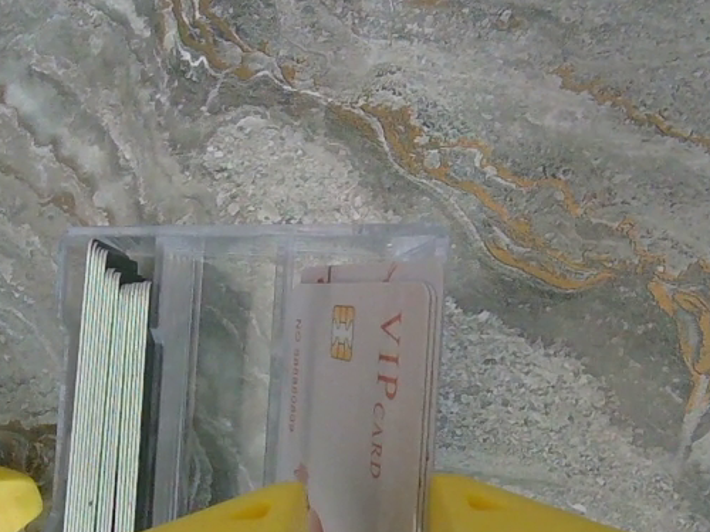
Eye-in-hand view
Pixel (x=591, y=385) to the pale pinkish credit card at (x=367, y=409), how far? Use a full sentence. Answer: A straight line from pixel (x=591, y=385) to the pale pinkish credit card at (x=367, y=409) would be 76 millimetres long.
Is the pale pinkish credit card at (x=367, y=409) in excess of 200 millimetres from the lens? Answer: nope
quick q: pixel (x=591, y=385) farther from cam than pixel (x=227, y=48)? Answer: nope
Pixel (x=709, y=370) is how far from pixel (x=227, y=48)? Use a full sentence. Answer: distance from pixel (x=227, y=48) to pixel (x=709, y=370) is roughly 173 millimetres
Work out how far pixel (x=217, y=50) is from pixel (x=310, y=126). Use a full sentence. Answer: The distance of pixel (x=217, y=50) from pixel (x=310, y=126) is about 43 millimetres.
